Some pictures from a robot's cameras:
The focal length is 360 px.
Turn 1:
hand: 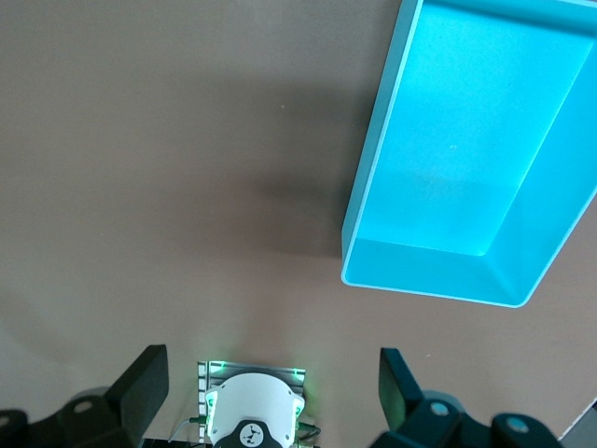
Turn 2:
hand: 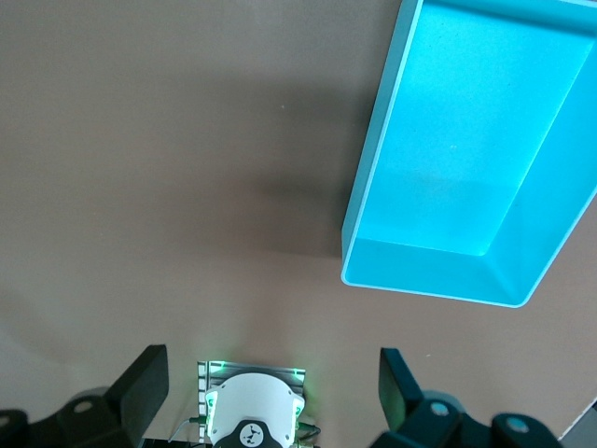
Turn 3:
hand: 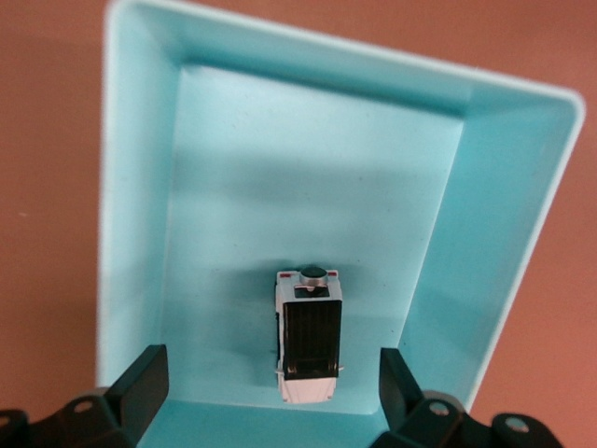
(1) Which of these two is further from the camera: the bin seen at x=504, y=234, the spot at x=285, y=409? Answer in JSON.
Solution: {"value": "spot at x=285, y=409"}
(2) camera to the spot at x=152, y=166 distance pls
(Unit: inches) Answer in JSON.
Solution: {"value_in": 9.1}
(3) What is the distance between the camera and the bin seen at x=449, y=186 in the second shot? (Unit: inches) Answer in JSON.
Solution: {"value_in": 19.0}
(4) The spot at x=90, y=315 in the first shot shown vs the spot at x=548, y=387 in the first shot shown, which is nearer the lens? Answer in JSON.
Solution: {"value": "spot at x=90, y=315 in the first shot shown"}
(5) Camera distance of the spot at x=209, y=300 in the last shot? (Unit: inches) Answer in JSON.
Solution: {"value_in": 12.2}
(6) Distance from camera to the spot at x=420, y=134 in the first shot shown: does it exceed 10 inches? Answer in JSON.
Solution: {"value": true}
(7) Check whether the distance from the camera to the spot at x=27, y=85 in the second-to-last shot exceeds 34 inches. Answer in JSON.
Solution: {"value": false}
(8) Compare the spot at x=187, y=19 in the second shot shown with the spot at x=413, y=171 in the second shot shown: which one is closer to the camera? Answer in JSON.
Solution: {"value": "spot at x=187, y=19 in the second shot shown"}
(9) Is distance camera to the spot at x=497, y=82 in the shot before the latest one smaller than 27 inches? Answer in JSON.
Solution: {"value": true}
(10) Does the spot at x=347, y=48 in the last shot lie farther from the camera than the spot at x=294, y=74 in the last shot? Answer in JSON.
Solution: {"value": false}
